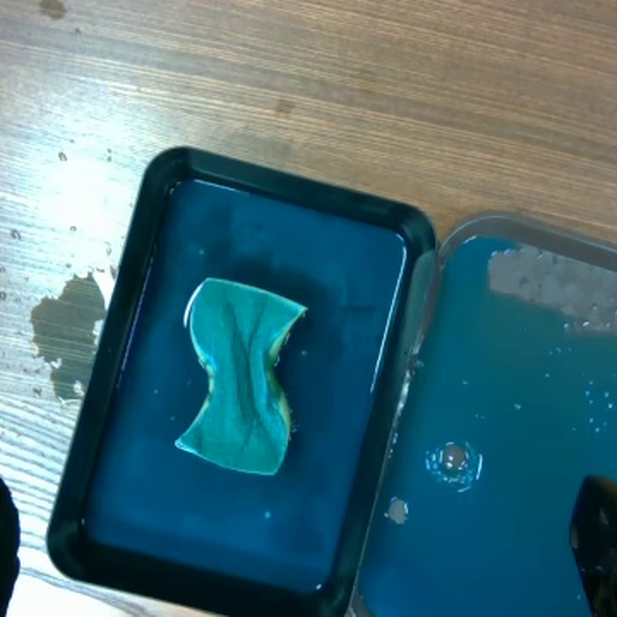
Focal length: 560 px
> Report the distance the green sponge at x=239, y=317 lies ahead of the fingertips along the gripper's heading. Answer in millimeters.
The green sponge at x=239, y=317: 234 millimeters.
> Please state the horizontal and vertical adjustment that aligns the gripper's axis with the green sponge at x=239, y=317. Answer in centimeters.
Move 3.5 centimeters left and 8.3 centimeters down.
